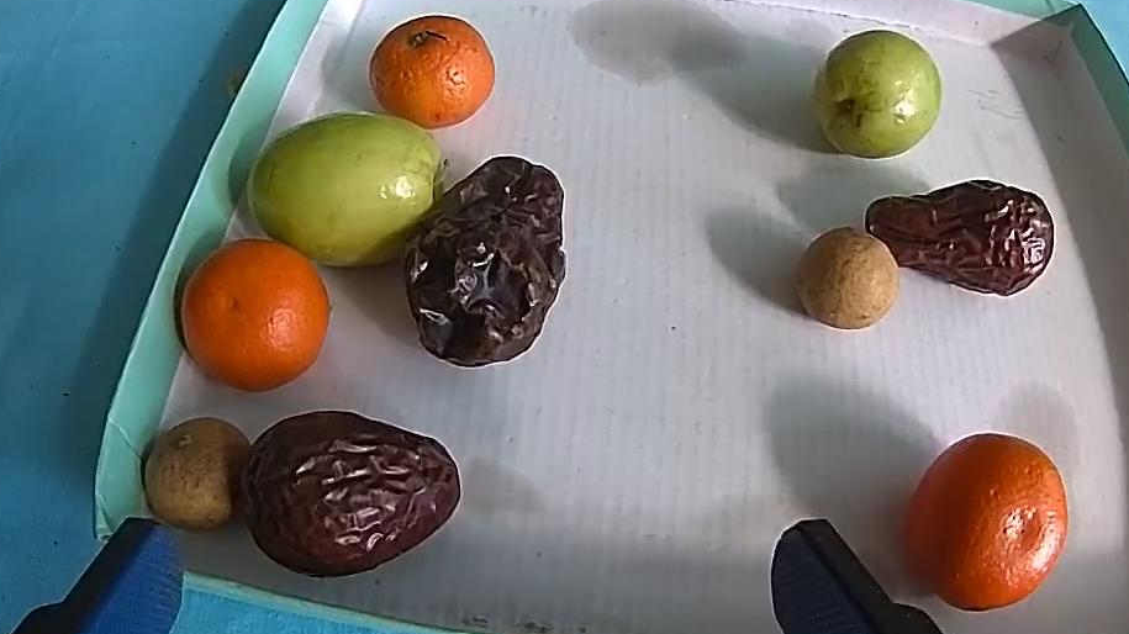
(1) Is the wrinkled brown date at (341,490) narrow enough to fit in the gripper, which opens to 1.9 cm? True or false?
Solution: False.
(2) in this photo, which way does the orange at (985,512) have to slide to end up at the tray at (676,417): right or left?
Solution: Left.
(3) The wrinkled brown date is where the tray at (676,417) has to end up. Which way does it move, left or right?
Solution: Left.
